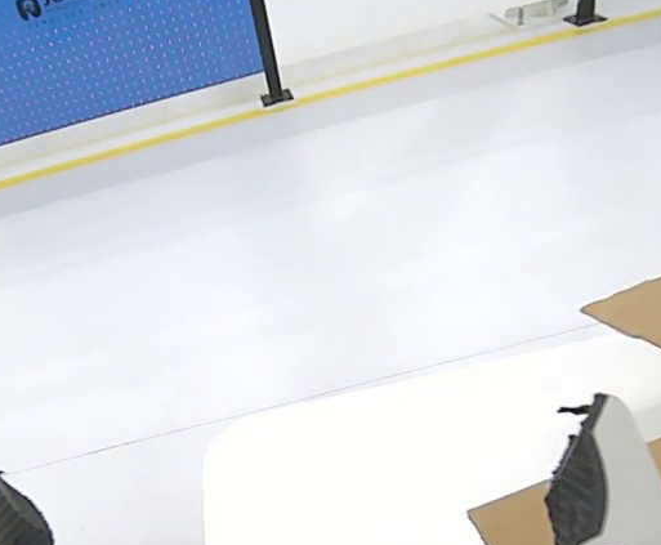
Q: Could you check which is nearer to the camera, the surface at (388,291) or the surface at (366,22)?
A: the surface at (388,291)
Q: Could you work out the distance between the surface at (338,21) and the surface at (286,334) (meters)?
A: 1.70 m
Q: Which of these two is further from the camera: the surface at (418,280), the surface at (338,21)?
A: the surface at (338,21)
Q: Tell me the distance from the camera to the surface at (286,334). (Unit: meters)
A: 1.56 m
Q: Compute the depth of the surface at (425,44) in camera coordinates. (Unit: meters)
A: 2.93 m
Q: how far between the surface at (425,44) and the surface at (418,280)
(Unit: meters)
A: 1.63 m
